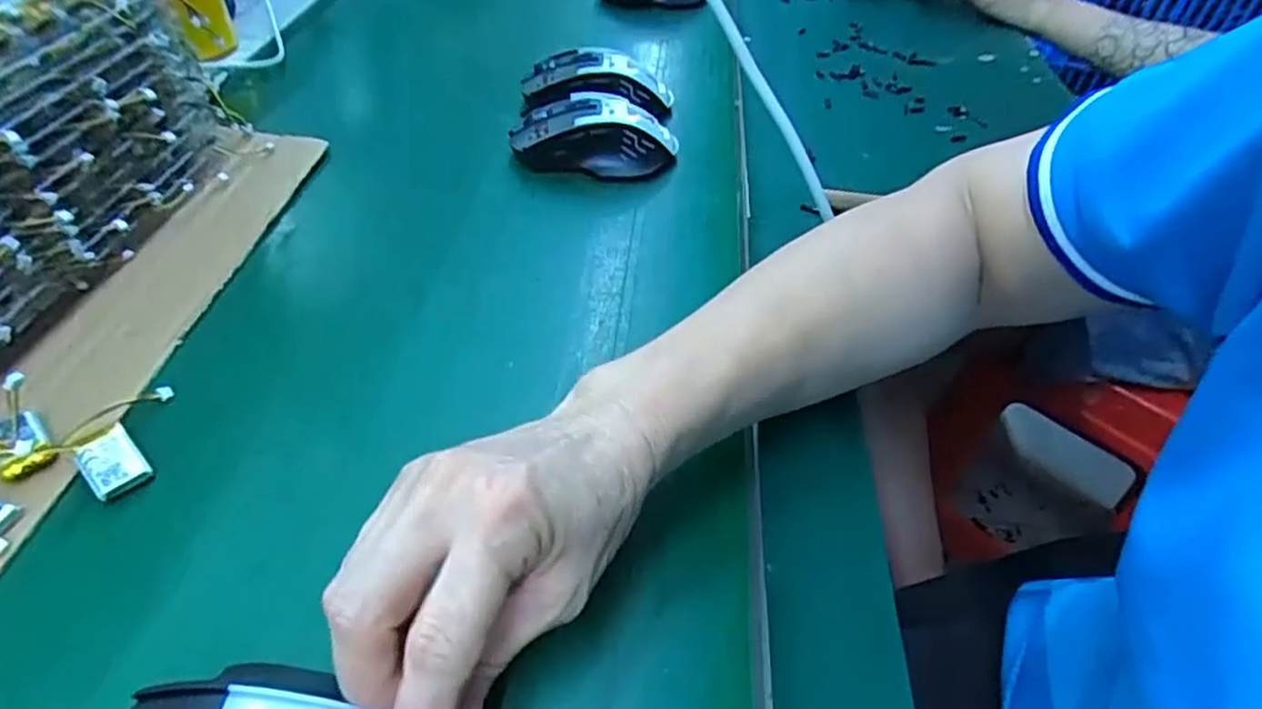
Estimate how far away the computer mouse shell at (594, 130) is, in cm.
49.8
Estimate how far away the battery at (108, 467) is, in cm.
29.7
